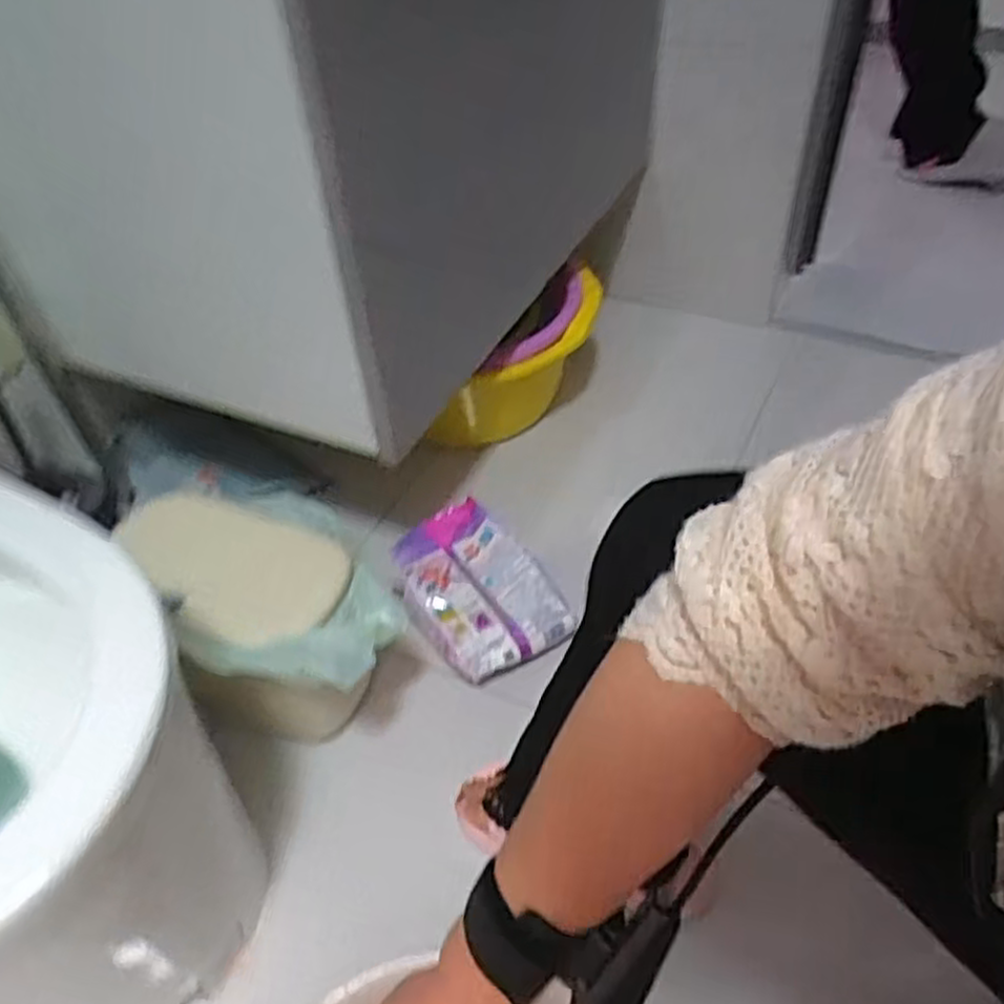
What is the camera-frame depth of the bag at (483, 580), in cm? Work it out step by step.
Opposite edges: (424, 520), (527, 663)
True span parallel to the image plane ≈ 20.7 cm
Apparent span = √((527 - 424)² + (663 - 520)²) = 176 px
Focal length ≈ 820 px
Distance from the camera = focal length × true span / apparent span = 820 × 20.7 / 176 = 96.4 cm
